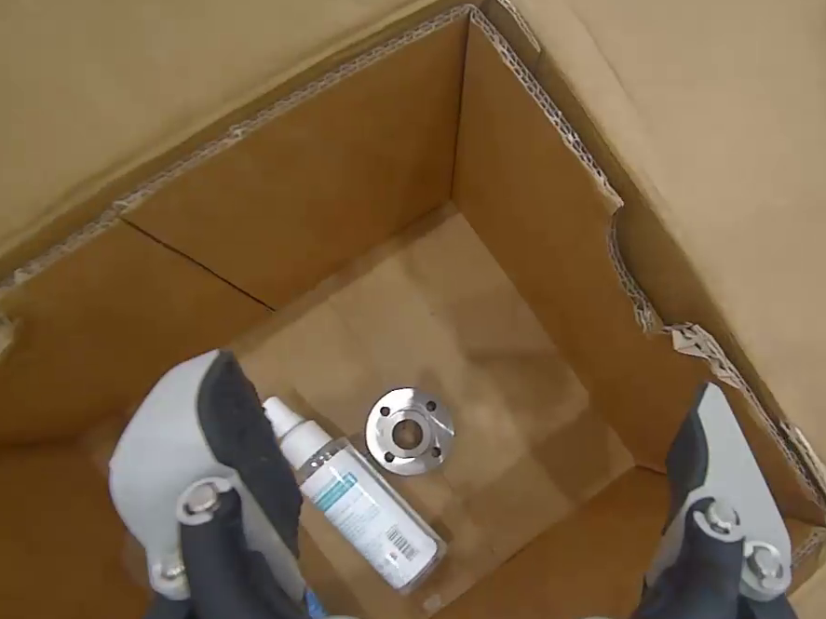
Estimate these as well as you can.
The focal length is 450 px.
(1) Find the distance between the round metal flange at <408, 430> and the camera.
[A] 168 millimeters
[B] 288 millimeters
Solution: B
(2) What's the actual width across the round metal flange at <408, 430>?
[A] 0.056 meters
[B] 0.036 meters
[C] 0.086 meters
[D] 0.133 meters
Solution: A
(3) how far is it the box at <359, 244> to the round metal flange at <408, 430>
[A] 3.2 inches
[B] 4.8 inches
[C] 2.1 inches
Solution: B
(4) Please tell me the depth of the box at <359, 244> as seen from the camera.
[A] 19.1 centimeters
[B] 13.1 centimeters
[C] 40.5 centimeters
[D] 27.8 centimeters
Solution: D
